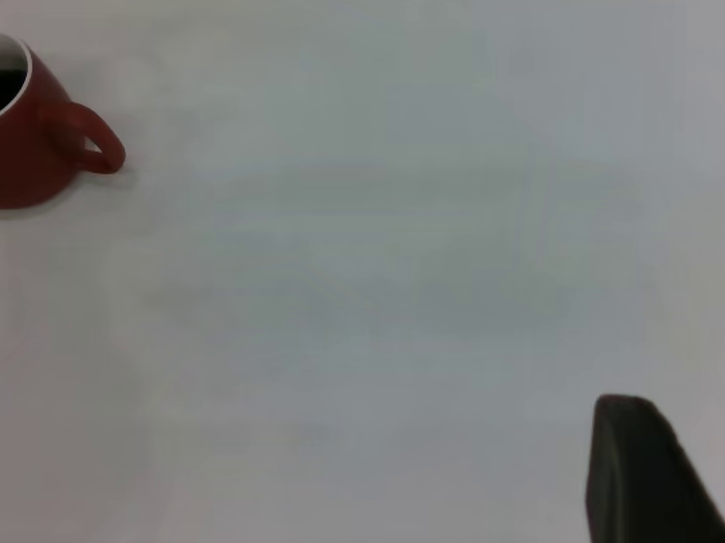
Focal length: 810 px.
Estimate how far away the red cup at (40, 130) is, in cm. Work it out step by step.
Physical span ≈ 9.3 cm
Endpoints: (40, 59), (40, 203)
Apparent span = 203 - 59 = 144 px
Depth = focal length * physical span / apparent span = 810 * 9.3 / 144 = 52.3 cm
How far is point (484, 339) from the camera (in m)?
0.494
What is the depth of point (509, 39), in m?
0.606
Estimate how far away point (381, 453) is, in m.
0.461
